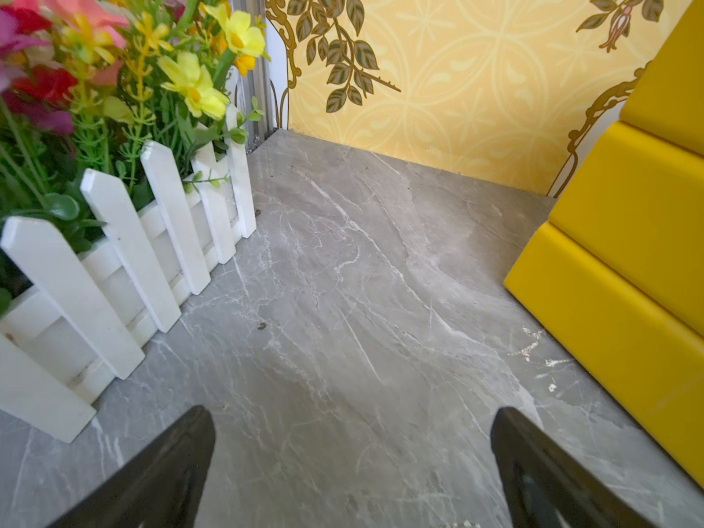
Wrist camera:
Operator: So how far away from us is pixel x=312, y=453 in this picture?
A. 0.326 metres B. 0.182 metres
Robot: B
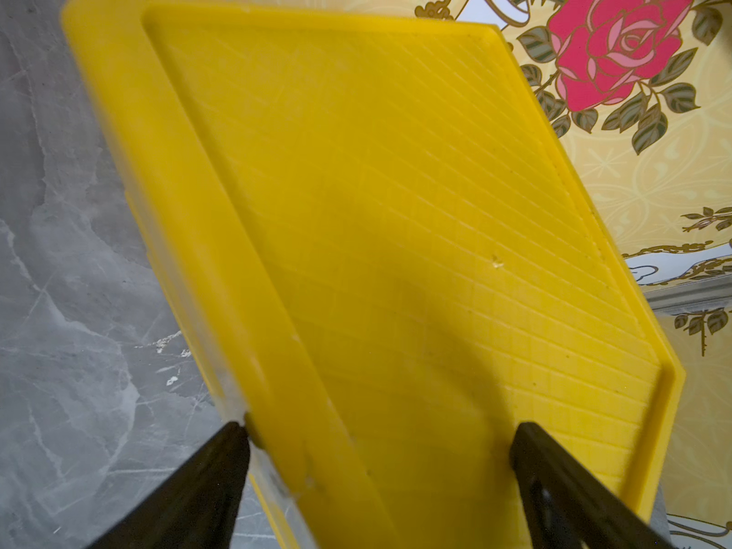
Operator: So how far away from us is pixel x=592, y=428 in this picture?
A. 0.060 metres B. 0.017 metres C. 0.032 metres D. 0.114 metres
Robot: D
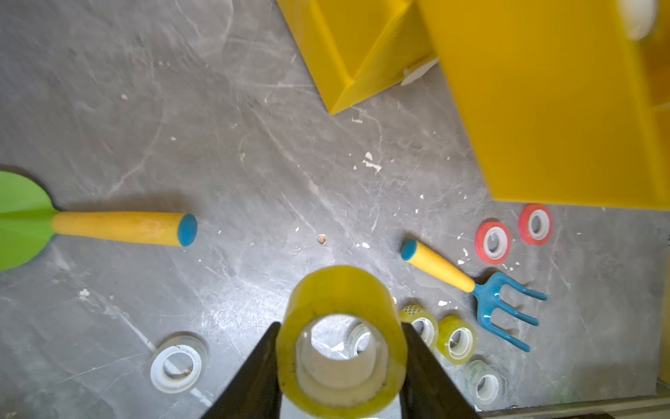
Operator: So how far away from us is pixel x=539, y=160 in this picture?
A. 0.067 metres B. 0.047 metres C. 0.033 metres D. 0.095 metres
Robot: D
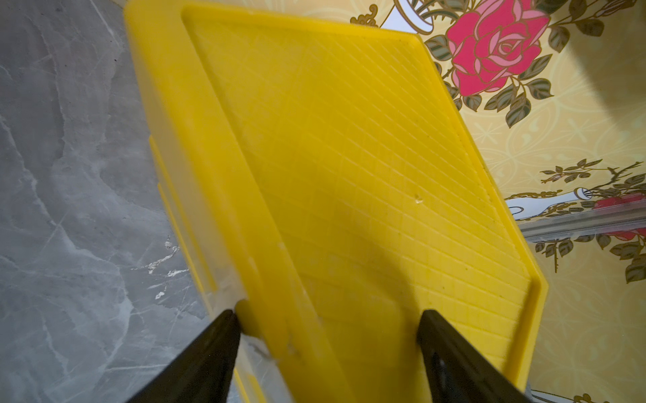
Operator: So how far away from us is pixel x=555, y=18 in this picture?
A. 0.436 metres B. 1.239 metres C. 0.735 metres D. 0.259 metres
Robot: D
